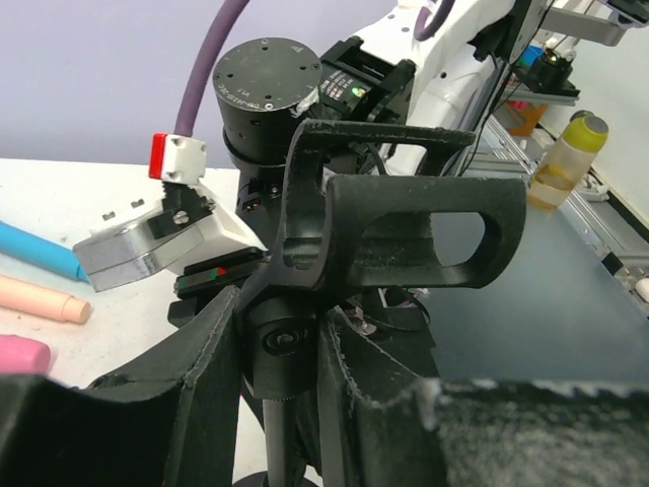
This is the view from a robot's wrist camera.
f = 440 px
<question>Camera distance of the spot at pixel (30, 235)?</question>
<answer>0.533 meters</answer>
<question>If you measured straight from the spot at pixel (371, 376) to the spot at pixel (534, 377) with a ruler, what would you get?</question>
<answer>0.584 meters</answer>
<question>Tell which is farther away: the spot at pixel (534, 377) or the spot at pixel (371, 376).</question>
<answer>The spot at pixel (534, 377)</answer>
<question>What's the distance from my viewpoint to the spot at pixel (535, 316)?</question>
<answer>0.659 meters</answer>
